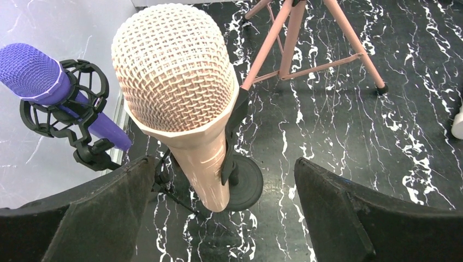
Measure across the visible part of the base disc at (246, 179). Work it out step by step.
Real size ≈ 9.9 cm
Endpoints: (242, 210), (250, 159)
Size in pixels = √((250 − 242)² + (210 − 159)²) = 52 px
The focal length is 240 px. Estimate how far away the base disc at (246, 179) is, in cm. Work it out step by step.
Depth = focal length × real size / size in pixels = 240 × 9.9 / 52 = 45.7 cm
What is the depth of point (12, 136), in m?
0.33
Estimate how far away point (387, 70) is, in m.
0.53
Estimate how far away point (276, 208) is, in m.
0.44
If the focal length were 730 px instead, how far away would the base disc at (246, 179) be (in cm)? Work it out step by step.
Depth = focal length × real size / size in pixels = 730 × 9.9 / 52 = 139.0 cm
